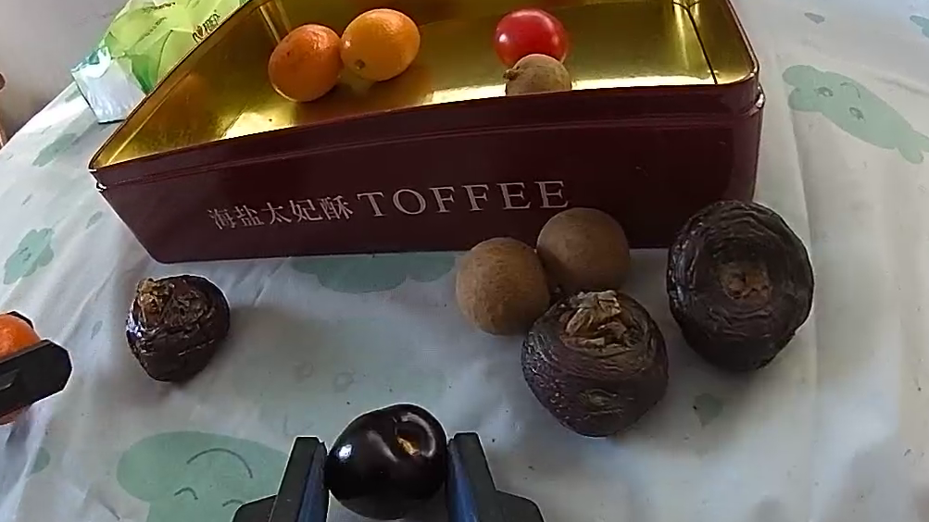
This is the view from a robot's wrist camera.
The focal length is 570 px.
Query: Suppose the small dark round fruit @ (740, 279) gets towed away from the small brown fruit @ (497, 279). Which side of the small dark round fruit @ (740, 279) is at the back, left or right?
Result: Left
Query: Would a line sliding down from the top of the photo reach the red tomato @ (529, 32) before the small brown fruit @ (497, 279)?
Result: Yes
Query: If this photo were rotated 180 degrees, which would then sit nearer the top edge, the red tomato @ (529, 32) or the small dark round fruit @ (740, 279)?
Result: The small dark round fruit
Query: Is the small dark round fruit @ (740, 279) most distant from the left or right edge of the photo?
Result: Left
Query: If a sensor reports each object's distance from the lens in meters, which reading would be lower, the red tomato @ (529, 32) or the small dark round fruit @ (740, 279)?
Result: The small dark round fruit
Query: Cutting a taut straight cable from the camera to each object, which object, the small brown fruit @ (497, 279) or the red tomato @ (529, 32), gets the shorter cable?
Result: The small brown fruit
